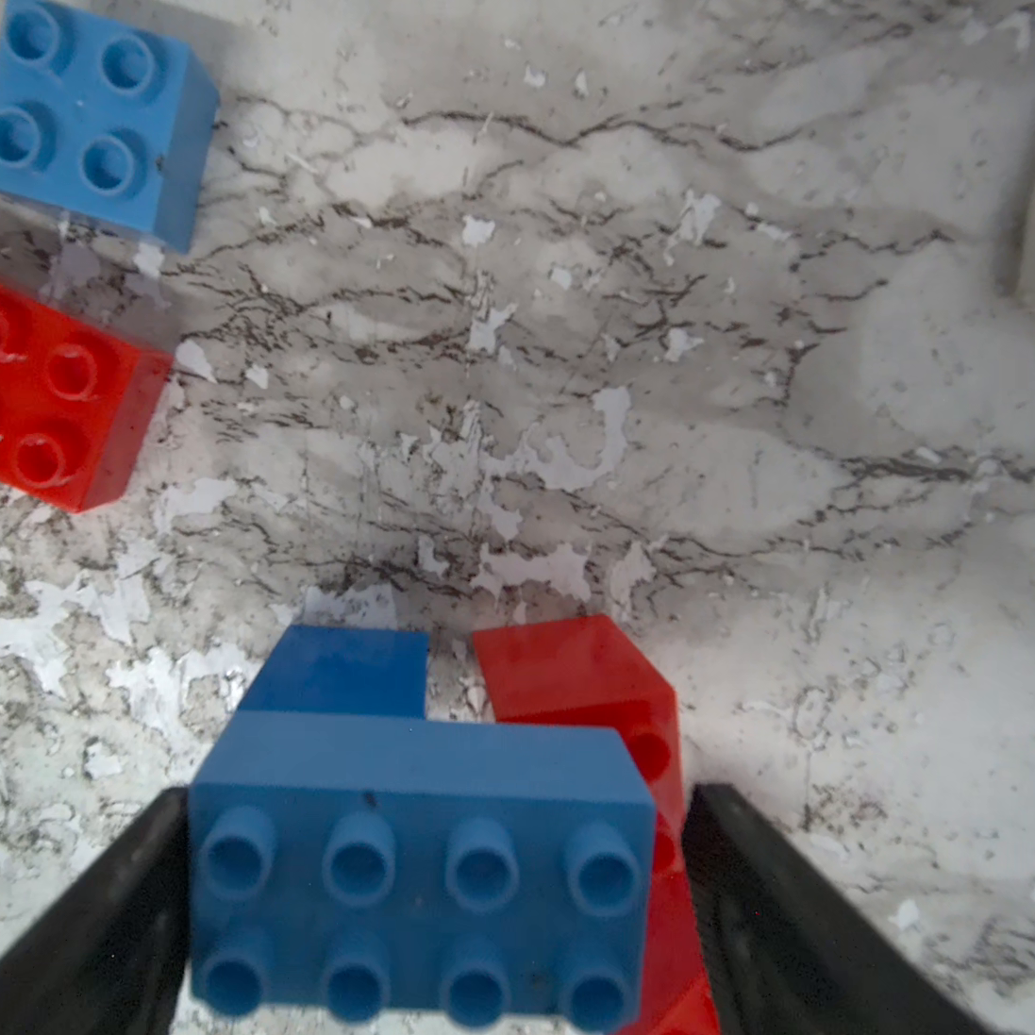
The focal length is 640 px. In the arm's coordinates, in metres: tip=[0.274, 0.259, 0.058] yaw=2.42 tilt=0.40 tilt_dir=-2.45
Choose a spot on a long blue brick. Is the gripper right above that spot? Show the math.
Long blue brick: at (334, 670)
Where the gripper would land: (434, 830)
Offset right in the picture ≈ -0.018 m
Offset up in the picture ≈ 0.014 m
Picture right, in the arm's axes = (cos(yaw), sin(yaw)) = (cos(2.42), sin(2.42)) = (-0.751, 0.661)
Picture up, in the arm's axes = (-sin(yaw), cos(yaw)) = (-0.661, -0.751)
Move = offset right · picture right + offset up · picture up = -0.018 · (-0.751, 0.661) + 0.014 · (-0.661, -0.751) = (0.004, -0.022) m
New position = tip + move = (0.274, 0.259) + (0.004, -0.022) = (0.278, 0.237) m
Distance to move = √(0.004² + (-0.022)²) = 0.022 m
Lined up (within 0.02 m)? 0.022 ≥ 0.02, so no
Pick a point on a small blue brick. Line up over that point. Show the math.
Small blue brick: at (101, 108)
Where the gripper would land: (434, 830)
Offset right in the picture ≈ -0.059 m
Offset up in the picture ≈ 0.108 m
Picture right, in the arm's axes = (cos(yaw), sin(yaw)) = (cos(2.42), sin(2.42)) = (-0.751, 0.661)
Picture up, in the arm's axes = (-sin(yaw), cos(yaw)) = (-0.661, -0.751)
Move = offset right · picture right + offset up · picture up = -0.059 · (-0.751, 0.661) + 0.108 · (-0.661, -0.751) = (-0.027, -0.120) m
New position = tip + move = (0.274, 0.259) + (-0.027, -0.120) = (0.247, 0.139) m
Distance to move = √((-0.027)² + (-0.120)²) = 0.123 m
Lined up before the move (within 0.02 m)? 0.123 ≥ 0.02, so no
